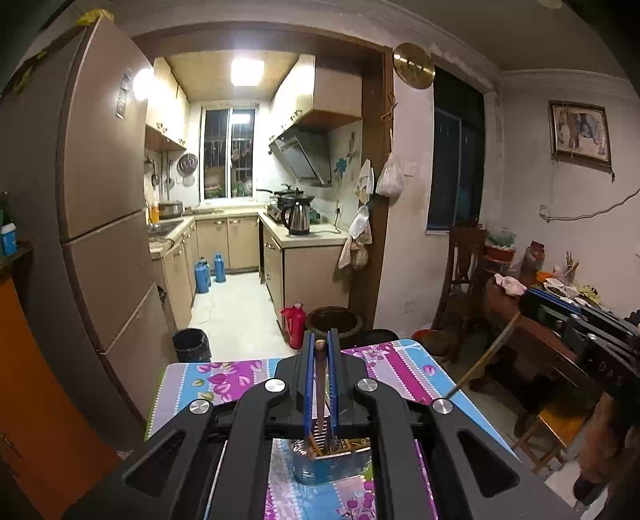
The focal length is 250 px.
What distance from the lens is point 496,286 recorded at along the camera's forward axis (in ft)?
3.74

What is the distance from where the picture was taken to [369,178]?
140.2 cm

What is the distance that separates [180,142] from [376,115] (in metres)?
2.15

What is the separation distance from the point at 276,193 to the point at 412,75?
5.430 feet

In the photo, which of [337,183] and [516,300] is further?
[337,183]

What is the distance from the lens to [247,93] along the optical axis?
2.39m

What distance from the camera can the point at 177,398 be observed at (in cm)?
47.0

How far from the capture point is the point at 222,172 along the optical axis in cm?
301.8

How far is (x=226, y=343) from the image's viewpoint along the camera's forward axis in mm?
1799

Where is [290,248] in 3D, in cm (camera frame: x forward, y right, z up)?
(160.6, -19.0, 15.9)

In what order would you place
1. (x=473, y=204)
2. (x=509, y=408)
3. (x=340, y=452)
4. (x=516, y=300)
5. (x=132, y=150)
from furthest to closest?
(x=473, y=204)
(x=509, y=408)
(x=516, y=300)
(x=132, y=150)
(x=340, y=452)

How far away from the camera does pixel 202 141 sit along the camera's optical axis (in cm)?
272.1

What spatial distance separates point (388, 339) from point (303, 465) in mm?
1444

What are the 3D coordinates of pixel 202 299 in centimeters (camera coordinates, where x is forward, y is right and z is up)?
(241.6, -125.0, -28.4)

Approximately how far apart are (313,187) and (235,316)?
1537 millimetres

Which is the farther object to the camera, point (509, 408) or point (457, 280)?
point (457, 280)

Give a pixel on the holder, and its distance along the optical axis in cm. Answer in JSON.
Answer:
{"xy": [328, 464], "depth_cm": 28.8}

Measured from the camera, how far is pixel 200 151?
2748 mm
